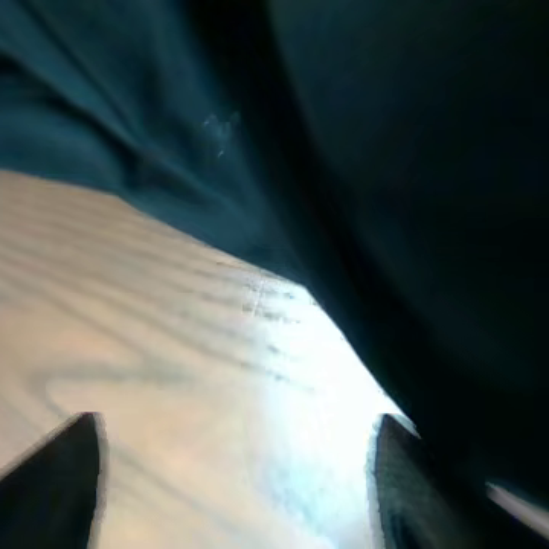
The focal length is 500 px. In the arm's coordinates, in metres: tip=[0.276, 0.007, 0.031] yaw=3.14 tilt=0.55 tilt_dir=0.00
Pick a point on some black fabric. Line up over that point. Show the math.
Black fabric: at (443, 154)
Going straight down, the gripper lands at: (331, 339)
Offset right in the picture ≈ 0.021 m
Offset up in the picture ≈ 0.052 m
Picture right, in the arm's axes = (cos(yaw), sin(yaw)) = (cos(3.14), sin(3.14)) = (-1.000, 0.002)
Picture up, in the arm's axes = (-sin(yaw), cos(yaw)) = (-0.002, -1.000)
Move = offset right × picture right + offset up × picture up = 0.021 × (-1.000, 0.002) + 0.052 × (-0.002, -1.000) = (-0.021, -0.052) m
Target = tip + move = (0.276, 0.007) + (-0.021, -0.052) = (0.255, -0.045) m
Distance to move = √((-0.021)² + (-0.052)²) = 0.056 m
Lined up to begin with (within 0.02 m)? 0.056 ≥ 0.02, so no
